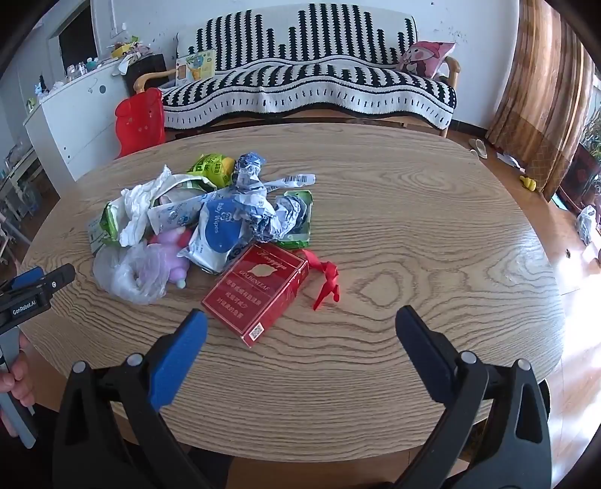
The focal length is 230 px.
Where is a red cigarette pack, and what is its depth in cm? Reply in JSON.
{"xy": [255, 293], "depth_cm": 18.2}
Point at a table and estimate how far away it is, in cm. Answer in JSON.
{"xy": [413, 226], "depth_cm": 25.5}
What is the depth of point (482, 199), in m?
0.29
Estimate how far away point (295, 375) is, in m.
0.16
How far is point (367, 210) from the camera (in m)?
0.27
